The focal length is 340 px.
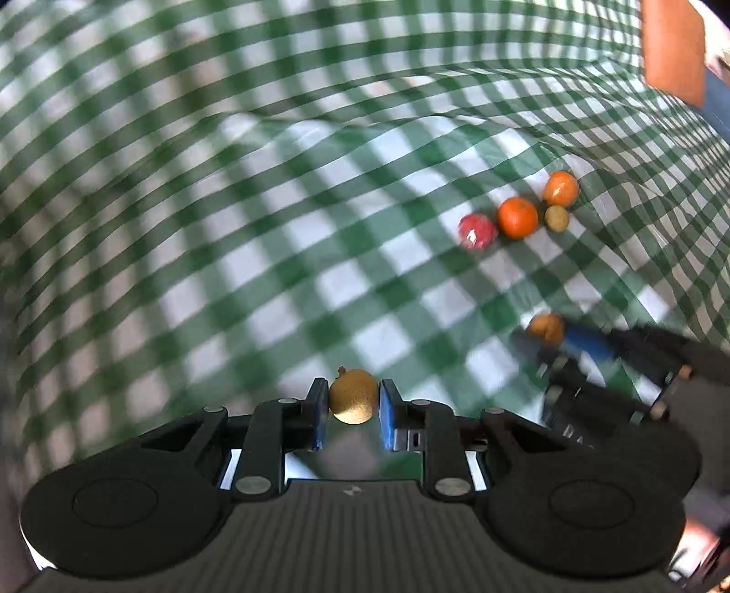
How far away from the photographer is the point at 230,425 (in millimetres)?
90

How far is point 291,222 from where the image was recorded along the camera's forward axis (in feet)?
0.934

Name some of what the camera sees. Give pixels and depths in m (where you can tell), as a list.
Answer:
- small yellow-brown fruit (353, 396): 0.133 m
- orange-brown box (673, 50)

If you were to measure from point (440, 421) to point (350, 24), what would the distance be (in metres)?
0.450

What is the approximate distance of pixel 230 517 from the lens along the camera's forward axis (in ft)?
0.159

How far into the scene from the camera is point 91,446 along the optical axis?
7.68 inches

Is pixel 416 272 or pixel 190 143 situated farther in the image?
pixel 190 143

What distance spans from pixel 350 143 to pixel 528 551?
13.70 inches

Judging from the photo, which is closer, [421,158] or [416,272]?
[416,272]

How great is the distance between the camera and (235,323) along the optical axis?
0.813ft

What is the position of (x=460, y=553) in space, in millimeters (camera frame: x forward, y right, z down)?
(42, 17, 40)

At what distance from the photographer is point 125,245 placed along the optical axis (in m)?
0.285

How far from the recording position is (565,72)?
0.431 m

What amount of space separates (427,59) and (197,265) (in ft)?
1.380

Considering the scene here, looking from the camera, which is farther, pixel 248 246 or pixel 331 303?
pixel 248 246

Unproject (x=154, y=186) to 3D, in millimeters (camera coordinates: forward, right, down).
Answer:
(315, -224, -132)

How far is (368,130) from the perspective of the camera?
31.6 cm

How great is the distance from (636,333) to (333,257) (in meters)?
0.233
